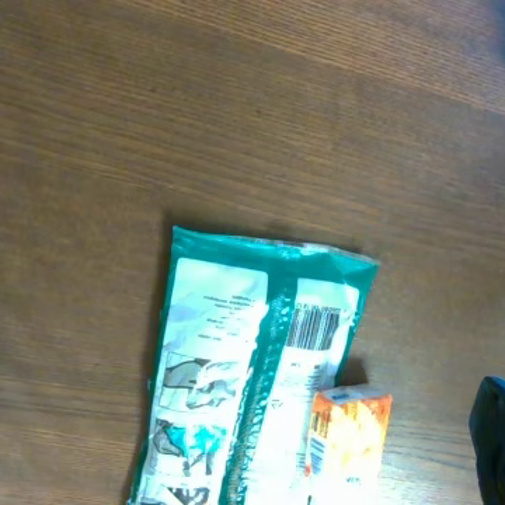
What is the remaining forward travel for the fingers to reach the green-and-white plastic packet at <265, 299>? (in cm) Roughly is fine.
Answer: Close to 18 centimeters.
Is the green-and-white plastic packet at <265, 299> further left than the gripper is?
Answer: no
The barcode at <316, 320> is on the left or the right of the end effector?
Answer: Easy: right.
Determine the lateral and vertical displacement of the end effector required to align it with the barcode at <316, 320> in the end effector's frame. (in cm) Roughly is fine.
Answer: The in-plane displacement from the gripper axis to the barcode at <316, 320> amounts to 7 centimeters right and 10 centimeters down.
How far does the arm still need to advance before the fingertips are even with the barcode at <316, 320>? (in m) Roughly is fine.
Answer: 0.19 meters forward.
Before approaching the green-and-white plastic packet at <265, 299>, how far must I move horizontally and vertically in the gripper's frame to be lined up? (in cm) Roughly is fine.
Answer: Move the gripper 3 centimeters right and 8 centimeters down.
